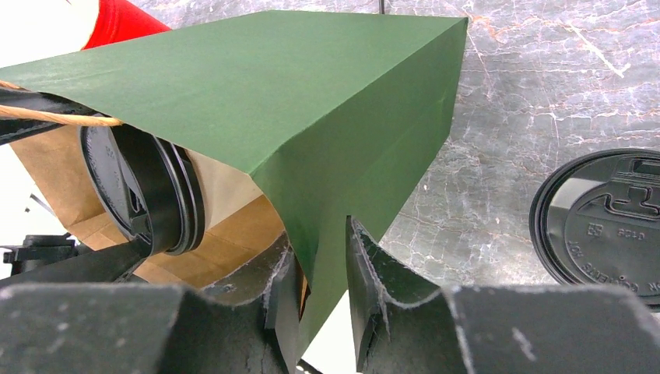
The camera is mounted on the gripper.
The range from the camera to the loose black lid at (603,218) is 18.2 cm.
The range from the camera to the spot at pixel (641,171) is 17.4 cm.
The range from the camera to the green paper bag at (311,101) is 12.8 cm.
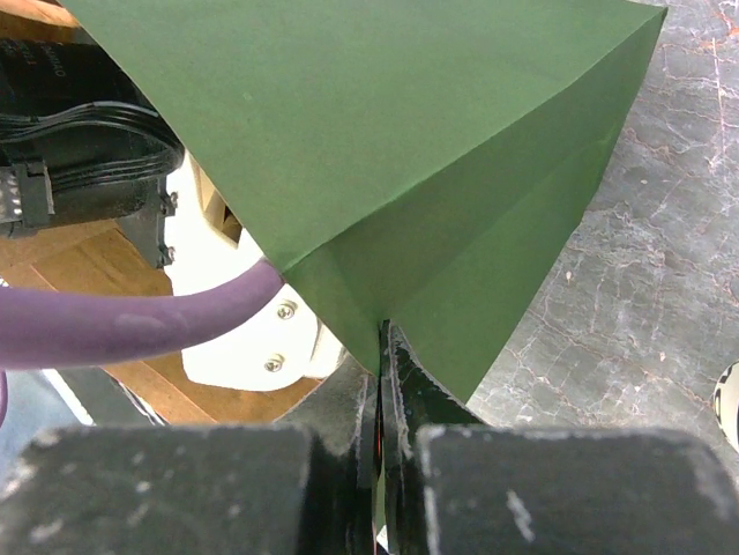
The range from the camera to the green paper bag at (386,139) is 13.9 cm.
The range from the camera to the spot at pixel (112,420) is 44.4 cm.
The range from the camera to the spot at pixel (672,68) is 30.9 cm.
